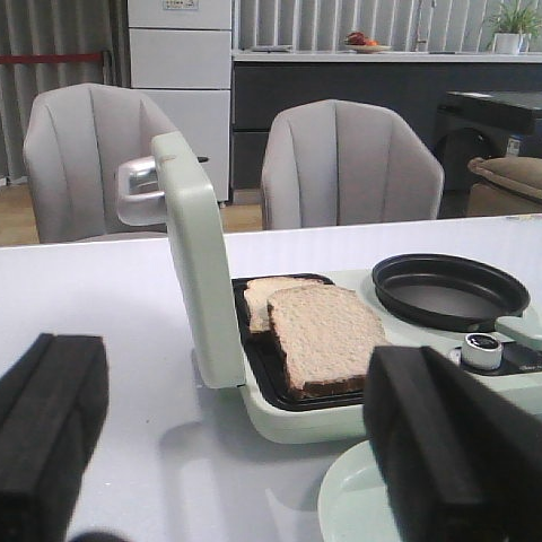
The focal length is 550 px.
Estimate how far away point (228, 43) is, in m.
3.13
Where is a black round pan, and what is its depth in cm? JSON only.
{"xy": [433, 290], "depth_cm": 65.6}
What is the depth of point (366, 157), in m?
1.47
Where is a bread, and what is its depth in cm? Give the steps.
Position in the image: (326, 332)
Edges: (280, 347), (383, 328)
Size in pixels = √((383 - 280)² + (347 - 328)²) = 105 px
True size ≈ 9.9 cm
Depth = focal length · true size / size in pixels = 550 · 9.9 / 105 = 51.9 cm
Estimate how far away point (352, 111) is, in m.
1.49
